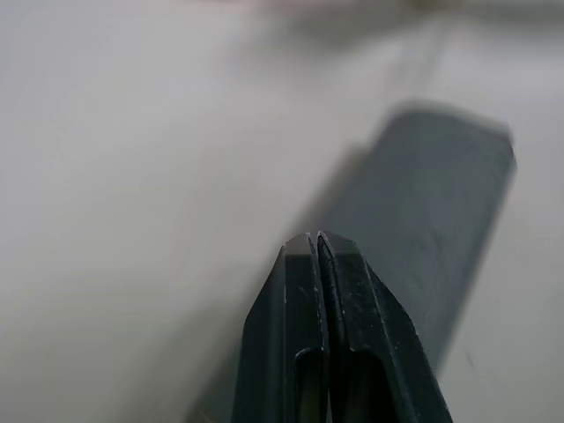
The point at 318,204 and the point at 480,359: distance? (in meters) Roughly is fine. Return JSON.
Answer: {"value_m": 0.09}
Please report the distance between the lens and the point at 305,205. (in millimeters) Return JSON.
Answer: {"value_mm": 162}
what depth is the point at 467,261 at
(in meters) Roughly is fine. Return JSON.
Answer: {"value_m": 0.13}
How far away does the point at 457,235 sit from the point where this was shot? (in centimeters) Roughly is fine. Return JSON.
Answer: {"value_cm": 13}
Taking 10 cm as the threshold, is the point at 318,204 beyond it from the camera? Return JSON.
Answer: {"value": true}
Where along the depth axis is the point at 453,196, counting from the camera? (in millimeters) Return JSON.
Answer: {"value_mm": 138}
